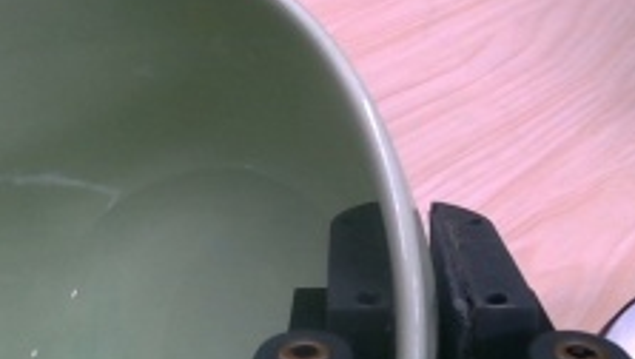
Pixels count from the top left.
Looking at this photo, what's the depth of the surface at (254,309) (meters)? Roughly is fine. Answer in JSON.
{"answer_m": 0.14}
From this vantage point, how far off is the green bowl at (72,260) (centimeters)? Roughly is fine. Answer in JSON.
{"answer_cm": 16}
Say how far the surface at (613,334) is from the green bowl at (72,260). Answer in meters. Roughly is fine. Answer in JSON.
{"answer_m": 0.18}
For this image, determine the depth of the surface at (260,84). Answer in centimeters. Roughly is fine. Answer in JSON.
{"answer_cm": 12}
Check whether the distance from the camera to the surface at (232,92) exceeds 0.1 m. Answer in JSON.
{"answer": true}
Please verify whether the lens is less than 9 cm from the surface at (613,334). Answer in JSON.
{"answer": false}
